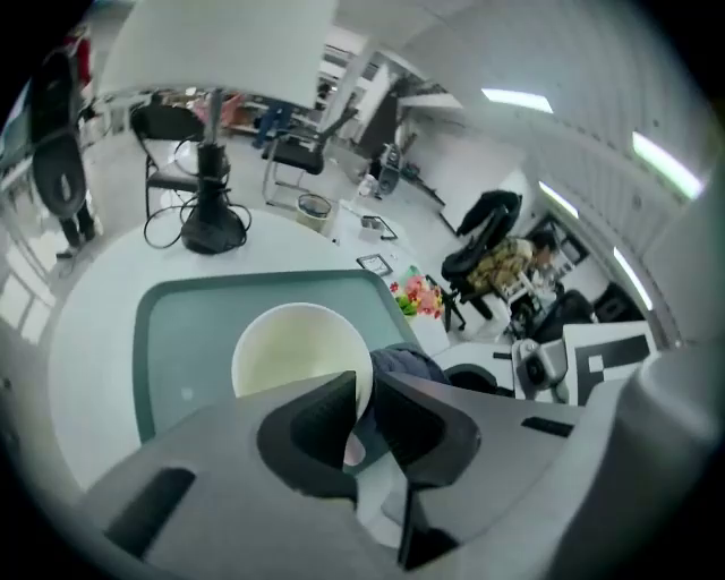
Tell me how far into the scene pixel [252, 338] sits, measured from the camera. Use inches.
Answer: Around 4in.
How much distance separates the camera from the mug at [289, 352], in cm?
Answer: 12cm or so.
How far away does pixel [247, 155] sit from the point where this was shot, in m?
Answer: About 1.73m.
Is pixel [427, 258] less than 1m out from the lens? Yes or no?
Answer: no
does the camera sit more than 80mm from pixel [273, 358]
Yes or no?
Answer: yes
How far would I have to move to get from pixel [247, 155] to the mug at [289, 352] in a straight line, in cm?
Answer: The distance is about 289cm.
